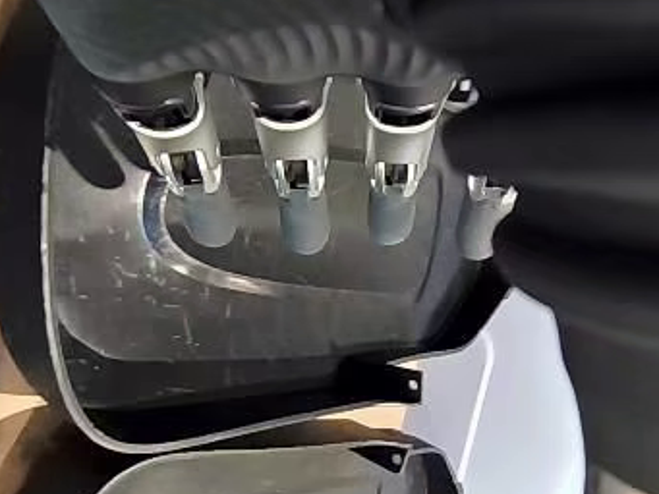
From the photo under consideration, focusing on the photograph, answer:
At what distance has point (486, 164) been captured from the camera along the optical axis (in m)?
0.067

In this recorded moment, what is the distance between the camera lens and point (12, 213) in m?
0.169

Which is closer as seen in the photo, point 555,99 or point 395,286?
point 555,99

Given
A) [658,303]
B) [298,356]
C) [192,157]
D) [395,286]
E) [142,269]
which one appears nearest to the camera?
[658,303]

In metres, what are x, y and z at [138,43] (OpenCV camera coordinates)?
(-0.026, -0.026, 0.089)

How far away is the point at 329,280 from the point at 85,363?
0.410 ft

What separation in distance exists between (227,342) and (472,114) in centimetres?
19.9

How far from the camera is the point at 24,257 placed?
0.544 ft

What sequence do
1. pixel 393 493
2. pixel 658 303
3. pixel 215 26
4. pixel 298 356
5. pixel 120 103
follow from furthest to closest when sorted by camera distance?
pixel 393 493 > pixel 298 356 > pixel 120 103 > pixel 215 26 > pixel 658 303

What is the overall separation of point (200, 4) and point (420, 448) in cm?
30.8

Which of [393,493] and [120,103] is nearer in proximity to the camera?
[120,103]

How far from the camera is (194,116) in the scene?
138 millimetres

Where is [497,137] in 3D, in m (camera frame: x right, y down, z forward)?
(0.017, -0.010, 0.064)

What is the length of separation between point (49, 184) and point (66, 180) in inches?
1.76

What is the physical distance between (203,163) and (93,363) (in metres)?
0.096

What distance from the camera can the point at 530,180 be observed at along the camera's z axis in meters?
0.062

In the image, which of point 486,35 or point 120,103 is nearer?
point 486,35

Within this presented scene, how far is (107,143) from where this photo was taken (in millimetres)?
217

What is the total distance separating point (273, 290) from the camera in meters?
0.271

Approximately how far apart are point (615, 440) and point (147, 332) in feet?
0.634

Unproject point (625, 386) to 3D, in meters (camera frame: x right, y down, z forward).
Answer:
(0.028, 0.013, 0.056)

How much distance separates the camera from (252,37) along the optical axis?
84mm

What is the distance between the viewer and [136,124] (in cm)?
13.7
